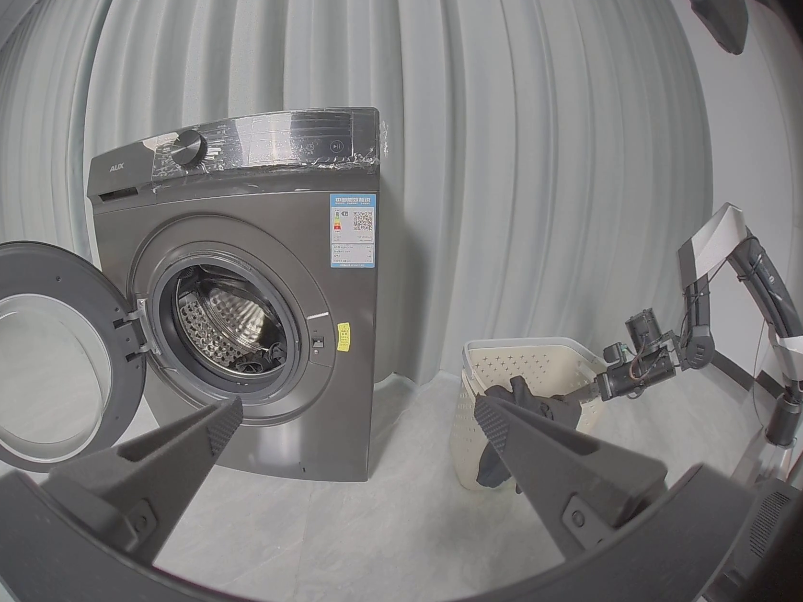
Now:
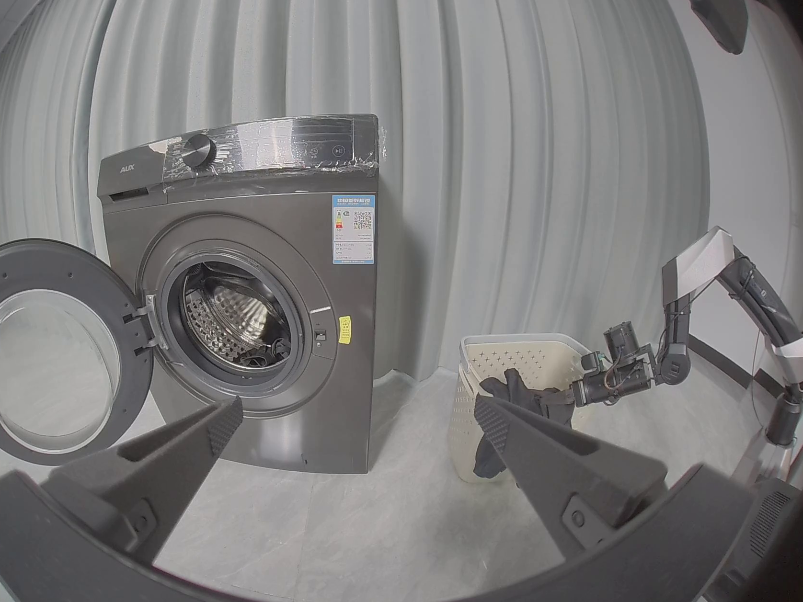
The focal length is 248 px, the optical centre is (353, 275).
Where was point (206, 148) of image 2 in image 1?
[196, 145]
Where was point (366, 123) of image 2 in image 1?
[366, 117]
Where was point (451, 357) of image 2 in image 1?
[452, 360]
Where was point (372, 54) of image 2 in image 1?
[373, 49]
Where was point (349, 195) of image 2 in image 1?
[348, 194]
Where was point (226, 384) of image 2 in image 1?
[220, 391]
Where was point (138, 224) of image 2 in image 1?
[128, 225]
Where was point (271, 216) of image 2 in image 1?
[265, 217]
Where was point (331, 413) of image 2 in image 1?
[330, 421]
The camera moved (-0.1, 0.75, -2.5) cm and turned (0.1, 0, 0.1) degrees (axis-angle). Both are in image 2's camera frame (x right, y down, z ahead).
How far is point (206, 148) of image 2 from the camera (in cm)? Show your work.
In image 1: (196, 145)
Lens distortion: too large to triangulate
Depth by eye ≈ 34.3 cm
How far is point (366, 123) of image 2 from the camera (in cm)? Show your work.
In image 1: (366, 117)
Lens distortion: too large to triangulate
Depth by eye ≈ 34.7 cm
